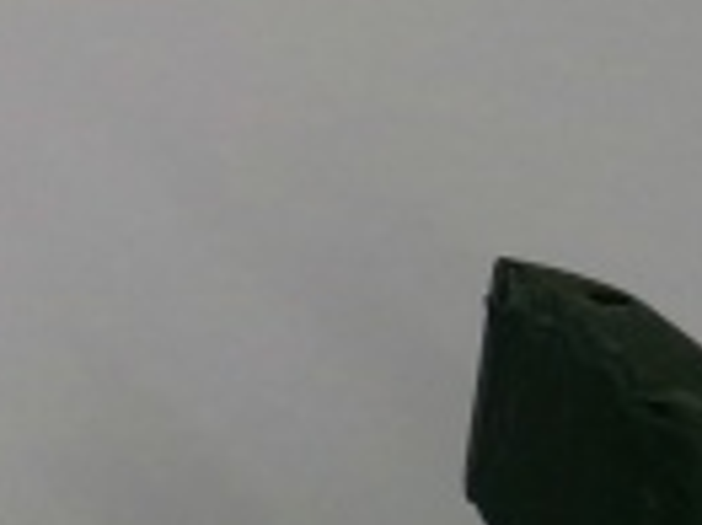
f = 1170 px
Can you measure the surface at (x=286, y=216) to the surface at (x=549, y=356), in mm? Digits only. 119
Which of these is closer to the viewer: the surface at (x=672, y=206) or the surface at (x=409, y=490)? surface at (x=409, y=490)
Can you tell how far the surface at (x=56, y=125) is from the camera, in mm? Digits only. 222
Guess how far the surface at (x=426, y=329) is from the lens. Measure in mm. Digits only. 196
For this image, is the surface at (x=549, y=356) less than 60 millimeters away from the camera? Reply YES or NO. NO
